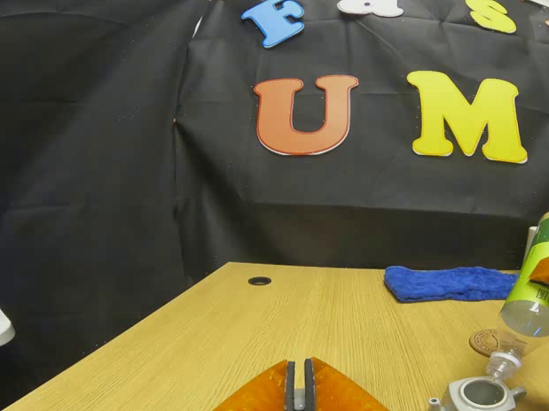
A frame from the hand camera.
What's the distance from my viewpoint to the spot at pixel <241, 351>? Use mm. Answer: 330 mm from the camera.
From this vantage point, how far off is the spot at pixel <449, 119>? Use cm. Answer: Roughly 64.4 cm.
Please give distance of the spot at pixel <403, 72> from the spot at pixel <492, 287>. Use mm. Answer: They're about 700 mm apart.
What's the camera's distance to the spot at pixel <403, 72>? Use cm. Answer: I'd estimate 69.5 cm.
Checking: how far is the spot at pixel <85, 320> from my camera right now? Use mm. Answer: I'd say 598 mm.
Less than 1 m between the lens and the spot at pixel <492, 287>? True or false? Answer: True.
